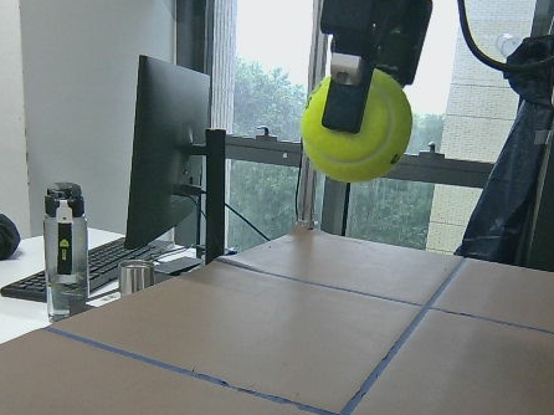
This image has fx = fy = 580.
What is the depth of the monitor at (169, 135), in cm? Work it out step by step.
Actual span ≈ 31.5 cm
Edge pixels: (163, 234), (175, 65)
Span in pixels = √((175 - 163)² + (234 - 65)²) = 169 px
Depth = focal length · actual span / span in pixels = 580 · 31.5 / 169 = 108.1 cm
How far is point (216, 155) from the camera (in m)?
1.200
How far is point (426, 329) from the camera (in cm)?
82.6
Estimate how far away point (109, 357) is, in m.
0.658
